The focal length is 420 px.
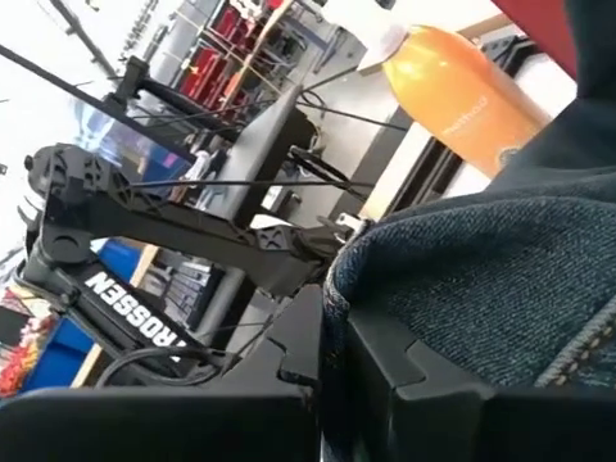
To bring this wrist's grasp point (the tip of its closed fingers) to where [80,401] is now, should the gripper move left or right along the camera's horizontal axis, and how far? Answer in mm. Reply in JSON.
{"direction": "left", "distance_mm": 23}

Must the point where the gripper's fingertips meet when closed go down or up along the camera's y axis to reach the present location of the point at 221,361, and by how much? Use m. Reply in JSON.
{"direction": "down", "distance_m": 0.086}

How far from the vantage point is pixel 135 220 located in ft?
1.29

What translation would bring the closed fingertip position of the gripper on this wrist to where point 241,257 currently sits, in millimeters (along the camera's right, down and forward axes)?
(-80, 11, 360)

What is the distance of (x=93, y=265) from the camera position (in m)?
0.35

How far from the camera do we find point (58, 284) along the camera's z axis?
345 millimetres

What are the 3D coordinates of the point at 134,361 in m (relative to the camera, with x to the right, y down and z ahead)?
(-0.140, 0.105, 0.324)

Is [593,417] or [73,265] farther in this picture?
[73,265]

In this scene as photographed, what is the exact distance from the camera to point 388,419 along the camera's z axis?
0.06 meters

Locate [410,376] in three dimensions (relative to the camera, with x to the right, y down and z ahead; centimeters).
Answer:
(1.5, 2.1, 6.2)

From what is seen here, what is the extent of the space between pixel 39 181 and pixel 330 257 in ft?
1.06

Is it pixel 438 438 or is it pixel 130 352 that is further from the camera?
pixel 130 352

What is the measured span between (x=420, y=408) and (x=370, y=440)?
0.077 ft

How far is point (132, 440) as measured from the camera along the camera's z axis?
0.03 meters

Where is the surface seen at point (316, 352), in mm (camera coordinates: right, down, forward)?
(1, 20, 69)

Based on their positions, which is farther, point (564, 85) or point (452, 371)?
point (564, 85)

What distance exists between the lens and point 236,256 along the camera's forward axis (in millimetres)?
466

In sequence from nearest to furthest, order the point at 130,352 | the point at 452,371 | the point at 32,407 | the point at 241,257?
the point at 32,407 → the point at 452,371 → the point at 130,352 → the point at 241,257

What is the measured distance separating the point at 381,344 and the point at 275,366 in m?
0.02

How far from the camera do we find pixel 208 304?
100.6cm

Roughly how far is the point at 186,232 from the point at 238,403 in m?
0.41

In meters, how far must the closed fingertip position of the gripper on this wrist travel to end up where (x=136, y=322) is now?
0.28

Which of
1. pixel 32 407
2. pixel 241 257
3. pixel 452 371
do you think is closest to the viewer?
pixel 32 407

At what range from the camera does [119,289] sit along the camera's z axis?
350 mm

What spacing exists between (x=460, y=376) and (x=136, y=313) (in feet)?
1.09

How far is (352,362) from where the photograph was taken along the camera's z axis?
80mm

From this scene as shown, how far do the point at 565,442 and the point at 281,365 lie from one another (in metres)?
0.04
